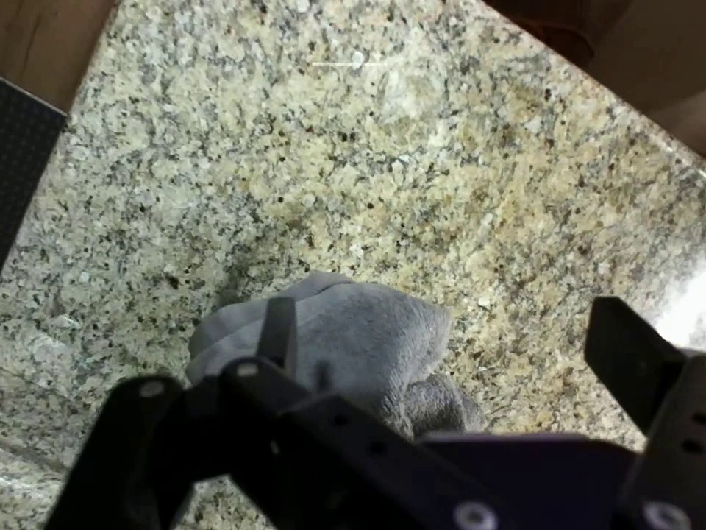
The vector from the surface at x=565, y=149 to the surface at x=573, y=238 has a length of 3.0 inches.
The straight-line distance between the surface at x=401, y=258 and the surface at x=507, y=276 is 3.8 inches.
Measured from the camera, the surface at x=401, y=258 is 18.4 inches away.
Relative to the camera, the surface at x=110, y=54 sits at a depth of 16.1 inches.
